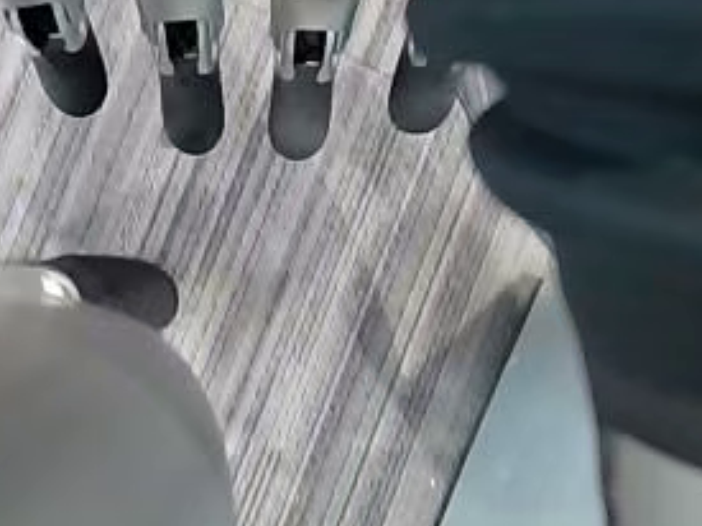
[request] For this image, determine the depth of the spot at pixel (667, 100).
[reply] 2.2 in
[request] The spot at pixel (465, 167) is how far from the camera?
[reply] 24.4 in
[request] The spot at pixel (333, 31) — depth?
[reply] 6.0 in
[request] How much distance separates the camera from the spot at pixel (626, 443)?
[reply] 3.1 in
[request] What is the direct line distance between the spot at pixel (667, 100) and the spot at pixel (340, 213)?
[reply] 21.3 in
